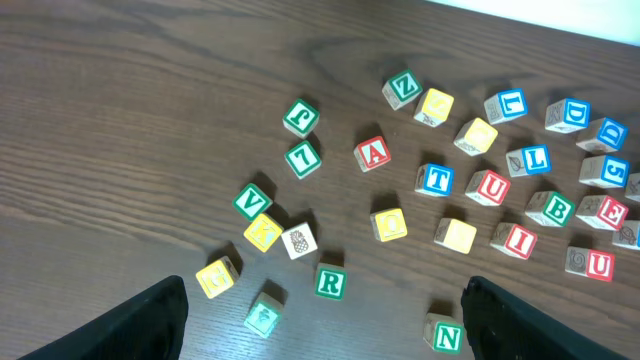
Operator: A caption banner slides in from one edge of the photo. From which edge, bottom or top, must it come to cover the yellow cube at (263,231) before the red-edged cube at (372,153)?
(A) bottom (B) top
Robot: (A)
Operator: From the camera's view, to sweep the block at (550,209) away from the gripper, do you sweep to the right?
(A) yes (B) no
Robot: (A)
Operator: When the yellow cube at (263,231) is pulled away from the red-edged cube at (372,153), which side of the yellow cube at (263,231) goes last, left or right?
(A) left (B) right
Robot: (B)
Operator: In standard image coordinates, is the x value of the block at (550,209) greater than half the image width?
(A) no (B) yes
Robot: (B)
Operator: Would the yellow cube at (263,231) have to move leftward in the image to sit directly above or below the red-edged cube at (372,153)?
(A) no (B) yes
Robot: (A)
